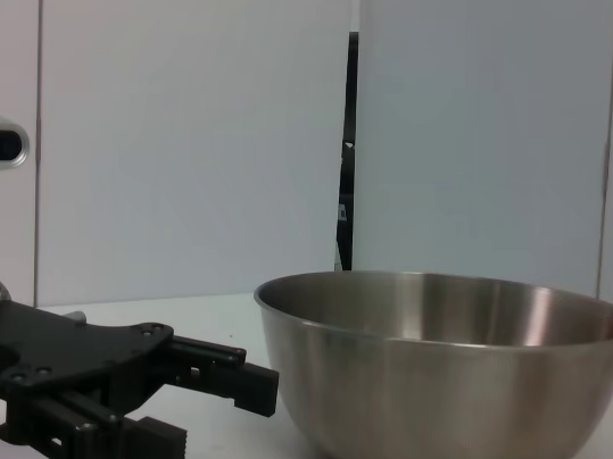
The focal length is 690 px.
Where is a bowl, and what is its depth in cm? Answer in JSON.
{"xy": [435, 382], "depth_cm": 30.7}
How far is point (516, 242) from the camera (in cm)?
76.1
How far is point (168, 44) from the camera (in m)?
0.818
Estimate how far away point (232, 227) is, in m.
0.896
